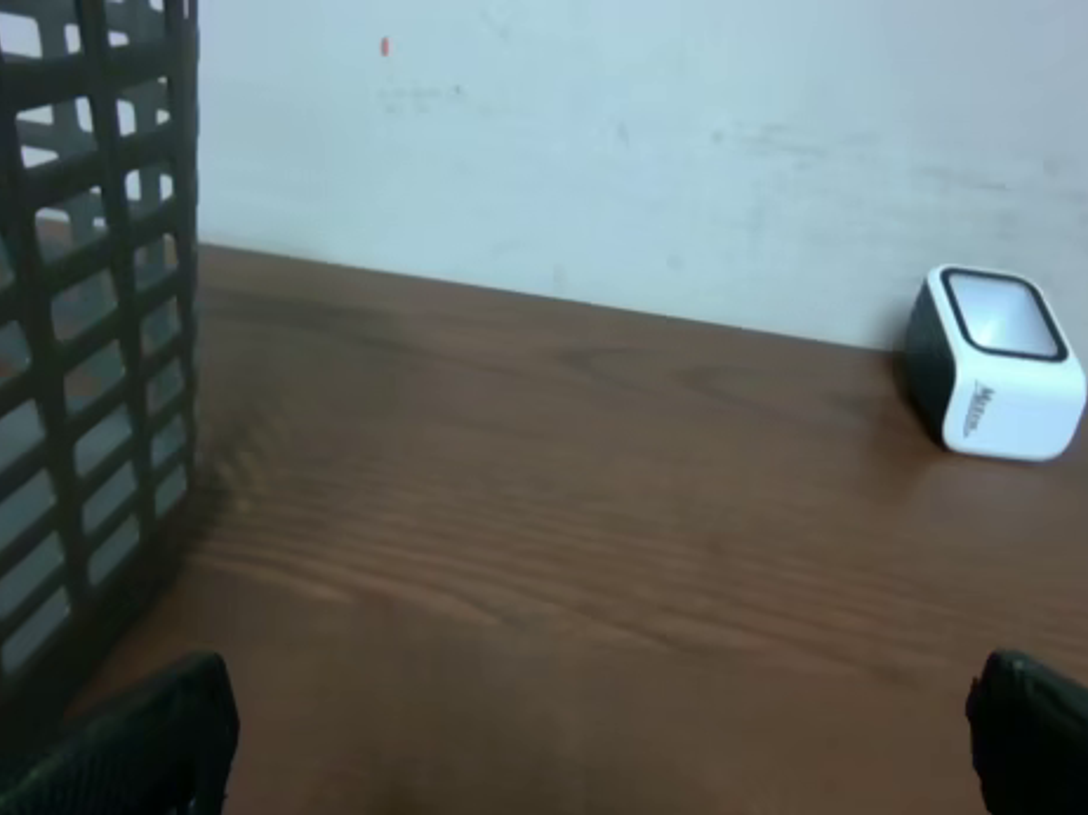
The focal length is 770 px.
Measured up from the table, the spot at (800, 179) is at 12.1 cm.
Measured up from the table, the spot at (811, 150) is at 14.2 cm.
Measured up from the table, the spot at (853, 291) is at 4.3 cm.
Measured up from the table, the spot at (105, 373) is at 11.0 cm.
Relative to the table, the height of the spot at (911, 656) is 0.0 cm.
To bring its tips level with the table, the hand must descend 16.6 cm.
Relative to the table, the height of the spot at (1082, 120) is 19.2 cm.
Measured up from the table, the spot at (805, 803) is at 0.0 cm.
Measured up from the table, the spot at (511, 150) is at 10.7 cm.
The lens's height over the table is 24.4 cm.
